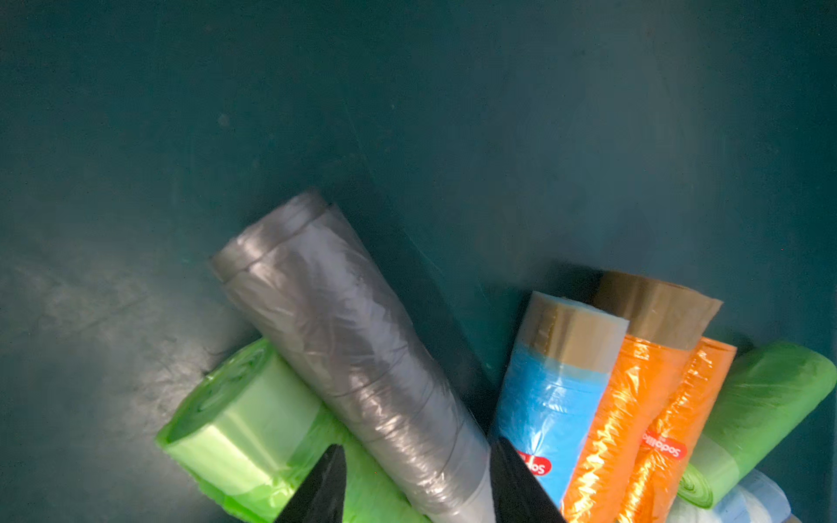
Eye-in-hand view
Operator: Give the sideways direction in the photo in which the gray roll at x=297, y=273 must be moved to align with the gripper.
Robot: right
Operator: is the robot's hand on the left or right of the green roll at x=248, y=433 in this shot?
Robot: right
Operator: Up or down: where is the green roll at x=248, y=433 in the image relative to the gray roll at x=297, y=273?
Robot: down
